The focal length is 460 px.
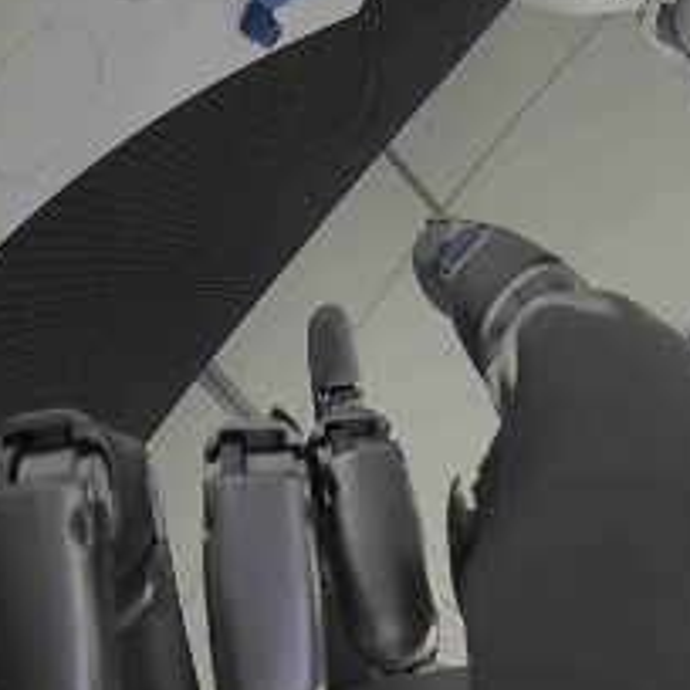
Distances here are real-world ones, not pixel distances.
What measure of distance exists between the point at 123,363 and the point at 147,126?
0.884 ft

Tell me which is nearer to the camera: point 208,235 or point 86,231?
point 86,231

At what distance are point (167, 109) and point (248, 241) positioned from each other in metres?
0.353

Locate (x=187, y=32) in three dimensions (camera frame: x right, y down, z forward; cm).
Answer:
(-9.3, -13.9, 23.3)

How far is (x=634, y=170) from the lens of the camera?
3.089ft

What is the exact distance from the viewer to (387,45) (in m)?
0.541

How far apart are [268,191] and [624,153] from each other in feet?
2.899

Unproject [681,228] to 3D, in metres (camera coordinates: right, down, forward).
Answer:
(0.845, -0.267, 0.939)

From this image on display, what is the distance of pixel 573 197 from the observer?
40.02 inches

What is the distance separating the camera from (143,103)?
9.60 inches

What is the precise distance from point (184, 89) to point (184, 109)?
2.7 centimetres

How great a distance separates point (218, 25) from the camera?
0.820ft

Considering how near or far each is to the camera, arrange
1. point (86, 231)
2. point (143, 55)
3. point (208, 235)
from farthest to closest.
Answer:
point (208, 235) > point (86, 231) > point (143, 55)

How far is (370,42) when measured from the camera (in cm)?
48.9

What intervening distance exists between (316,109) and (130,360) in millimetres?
303

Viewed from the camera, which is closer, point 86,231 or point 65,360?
point 86,231

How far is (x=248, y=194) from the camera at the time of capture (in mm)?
509

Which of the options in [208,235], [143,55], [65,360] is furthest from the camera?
[208,235]

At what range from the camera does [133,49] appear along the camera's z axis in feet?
0.676

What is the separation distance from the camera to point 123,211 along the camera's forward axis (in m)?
0.309

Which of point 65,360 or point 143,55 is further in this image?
point 65,360

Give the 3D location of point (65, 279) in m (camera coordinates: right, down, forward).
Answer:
(-0.193, -0.039, 0.290)

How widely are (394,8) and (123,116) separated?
0.349 m
